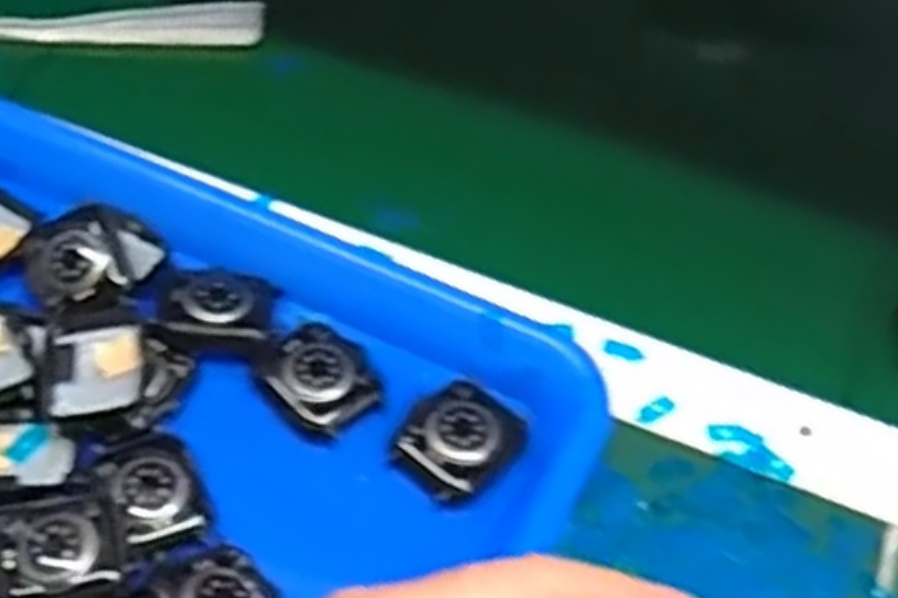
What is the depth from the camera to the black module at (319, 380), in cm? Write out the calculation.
Opposite edges: (286, 332), (351, 423)
Actual span parallel to the image plane ~ 4.1 cm
Span in the image = sqrt((351 - 286)**2 + (423 - 332)**2) = 112 px
Focal length ~ 1190 px
Distance = focal length * actual span / span in the image = 1190 * 4.1 / 112 = 43.6 cm
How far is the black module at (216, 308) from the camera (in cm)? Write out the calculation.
Opposite edges: (156, 304), (274, 308)
Actual span parallel to the image plane ~ 4.5 cm
Span in the image = sqrt((274 - 156)**2 + (308 - 304)**2) = 118 px
Distance = focal length * actual span / span in the image = 1190 * 4.5 / 118 = 45.4 cm
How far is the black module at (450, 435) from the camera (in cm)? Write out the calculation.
Opposite edges: (494, 396), (420, 484)
Actual span parallel to the image plane ~ 4.1 cm
Span in the image = sqrt((494 - 420)**2 + (484 - 396)**2) = 115 px
Distance = focal length * actual span / span in the image = 1190 * 4.1 / 115 = 42.4 cm
